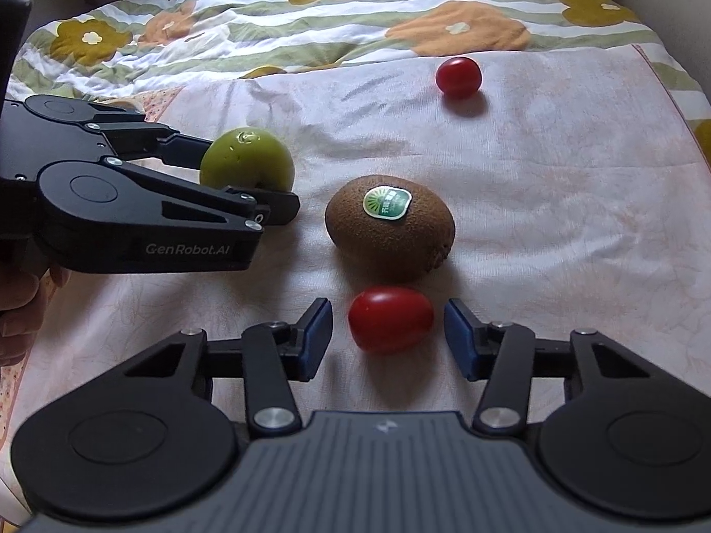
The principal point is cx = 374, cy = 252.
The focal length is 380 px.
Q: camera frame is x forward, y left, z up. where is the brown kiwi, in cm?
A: (16.2, -0.9, -1.4)
